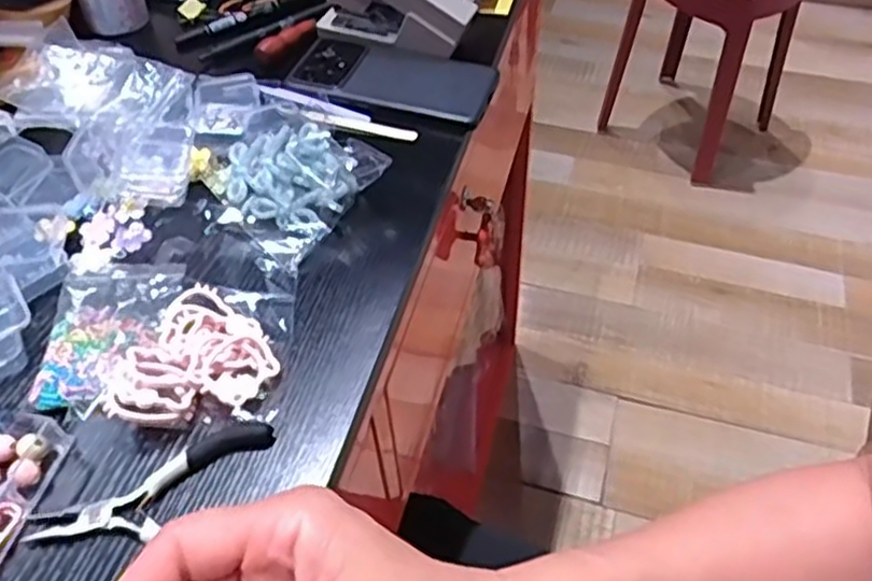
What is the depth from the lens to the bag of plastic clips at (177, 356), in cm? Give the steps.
Edges: (217, 291), (102, 412)
Physical size across the line of sight ~ 9.1 cm
Size in the image = sqrt((217 - 102)**2 + (412 - 291)**2) = 167 px
Focal length ~ 740 px
Distance from the camera = focal length * physical size / size in the image = 740 * 9.1 / 167 = 40.3 cm
